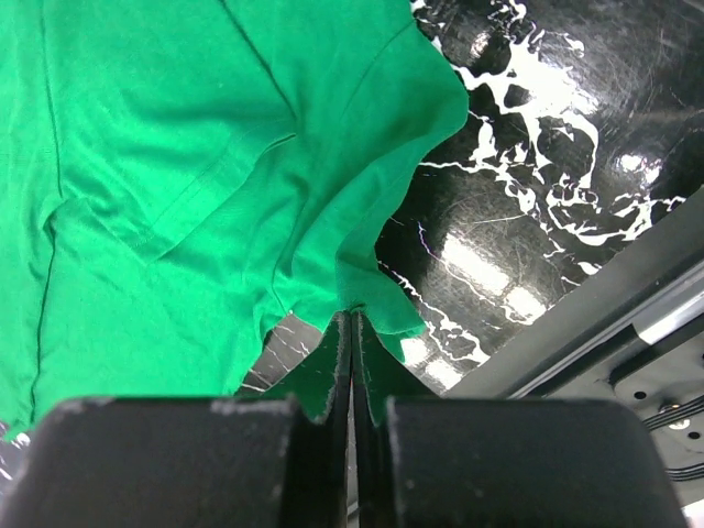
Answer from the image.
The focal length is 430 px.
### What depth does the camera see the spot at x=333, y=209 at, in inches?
Approximately 9.5 in

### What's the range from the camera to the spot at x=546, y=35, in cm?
Approximately 18.2 cm

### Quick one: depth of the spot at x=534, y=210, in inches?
Approximately 8.6 in

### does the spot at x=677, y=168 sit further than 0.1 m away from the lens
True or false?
True

